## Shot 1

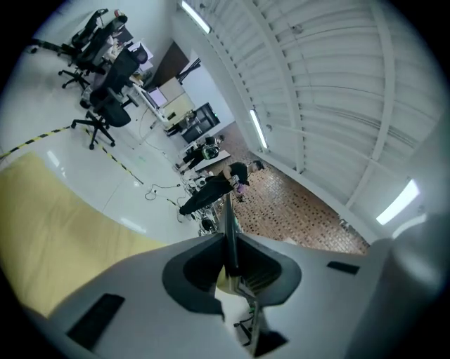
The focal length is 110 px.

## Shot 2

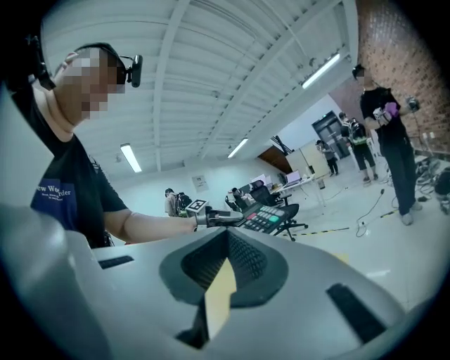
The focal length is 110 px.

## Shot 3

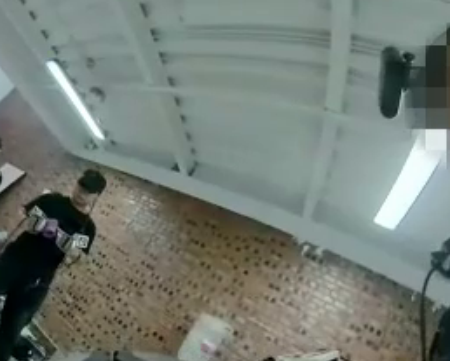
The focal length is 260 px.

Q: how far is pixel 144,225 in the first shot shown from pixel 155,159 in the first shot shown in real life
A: 5.0 feet.
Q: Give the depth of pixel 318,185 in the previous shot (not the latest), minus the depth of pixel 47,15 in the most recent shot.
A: 2.0 feet.
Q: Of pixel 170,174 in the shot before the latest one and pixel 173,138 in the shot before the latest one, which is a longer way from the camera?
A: Pixel 170,174 in the shot before the latest one.
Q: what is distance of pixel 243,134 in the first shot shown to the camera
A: 12.4 feet.
